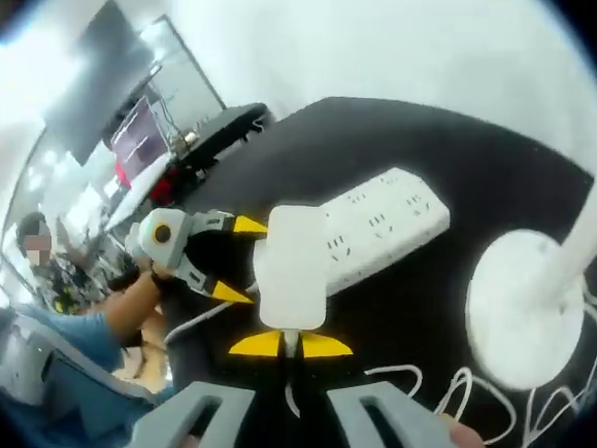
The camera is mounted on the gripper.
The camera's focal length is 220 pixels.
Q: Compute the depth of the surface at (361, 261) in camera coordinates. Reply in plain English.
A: Maybe 183 mm.
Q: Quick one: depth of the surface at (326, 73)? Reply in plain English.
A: 607 mm, roughly.
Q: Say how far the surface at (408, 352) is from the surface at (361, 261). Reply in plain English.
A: They're about 89 mm apart.
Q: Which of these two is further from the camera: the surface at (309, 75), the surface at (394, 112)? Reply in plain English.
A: the surface at (309, 75)
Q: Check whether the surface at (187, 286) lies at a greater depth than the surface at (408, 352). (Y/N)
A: Y
